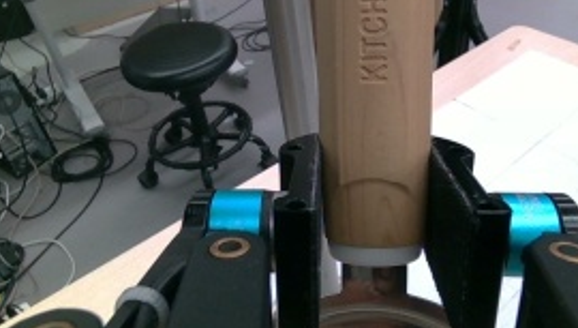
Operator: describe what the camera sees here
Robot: A gripper with black jaws holds a wooden-handled utensil upright near a light table, with a wheeled stool and tangled cables on the floor behind.
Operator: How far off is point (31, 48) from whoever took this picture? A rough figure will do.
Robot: 2.1 meters
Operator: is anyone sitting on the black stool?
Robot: No, it's empty.
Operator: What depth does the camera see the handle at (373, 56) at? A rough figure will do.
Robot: 0.1 meters
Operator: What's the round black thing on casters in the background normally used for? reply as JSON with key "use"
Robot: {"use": "sitting on"}
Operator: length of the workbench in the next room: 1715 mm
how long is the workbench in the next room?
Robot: The workbench in the next room is 1715 mm long.
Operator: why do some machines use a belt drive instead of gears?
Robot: Belts run quietly, need no lubrication and can link shafts that are far apart.
